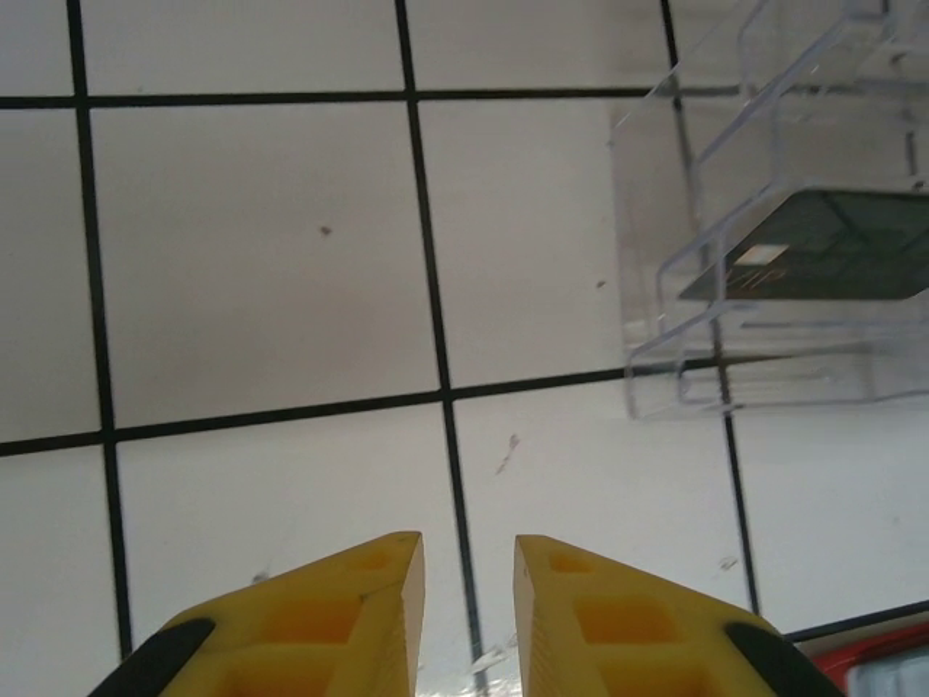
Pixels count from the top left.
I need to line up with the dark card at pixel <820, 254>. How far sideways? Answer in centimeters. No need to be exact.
10 cm right
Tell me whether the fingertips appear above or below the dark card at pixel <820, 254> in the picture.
below
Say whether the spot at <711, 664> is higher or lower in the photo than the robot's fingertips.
lower
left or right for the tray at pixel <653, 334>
right
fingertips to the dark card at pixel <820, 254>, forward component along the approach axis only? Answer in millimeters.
84 mm
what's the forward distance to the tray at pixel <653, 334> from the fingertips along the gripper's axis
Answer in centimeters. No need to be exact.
11 cm
